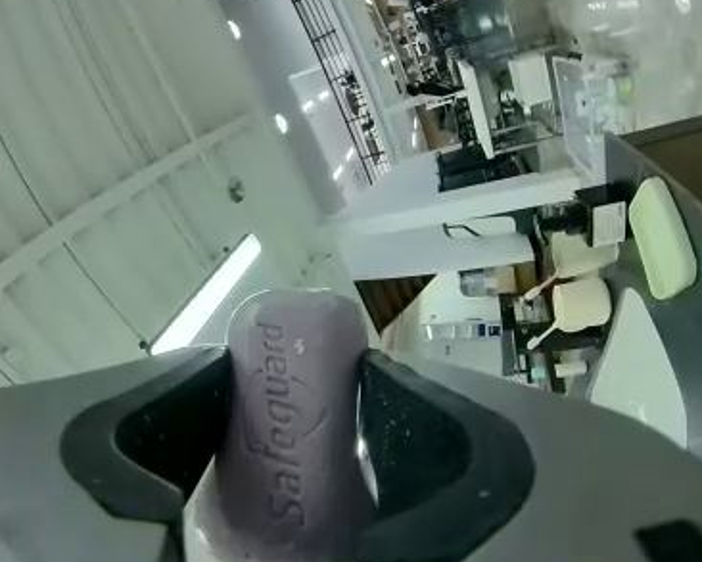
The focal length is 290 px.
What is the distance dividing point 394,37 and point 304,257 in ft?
20.81

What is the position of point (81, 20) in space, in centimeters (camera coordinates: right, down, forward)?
(-177.4, -166.0, 89.9)

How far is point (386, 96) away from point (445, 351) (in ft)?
20.90

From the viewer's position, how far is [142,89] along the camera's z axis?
4.780 feet

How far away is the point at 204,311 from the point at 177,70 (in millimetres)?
1996

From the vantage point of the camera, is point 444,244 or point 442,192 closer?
point 442,192

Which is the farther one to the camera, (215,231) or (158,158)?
(215,231)

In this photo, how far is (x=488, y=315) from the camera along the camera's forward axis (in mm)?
5781

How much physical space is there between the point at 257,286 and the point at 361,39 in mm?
6949

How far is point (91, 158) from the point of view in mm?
1214

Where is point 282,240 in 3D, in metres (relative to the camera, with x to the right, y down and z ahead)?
(-0.723, -0.419, 3.038)

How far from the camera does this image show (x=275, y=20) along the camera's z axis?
5.45 m

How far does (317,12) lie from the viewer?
5230mm

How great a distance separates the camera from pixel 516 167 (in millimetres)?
2820

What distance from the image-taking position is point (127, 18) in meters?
1.20

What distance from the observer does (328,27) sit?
5.50m

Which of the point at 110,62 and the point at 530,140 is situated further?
the point at 530,140
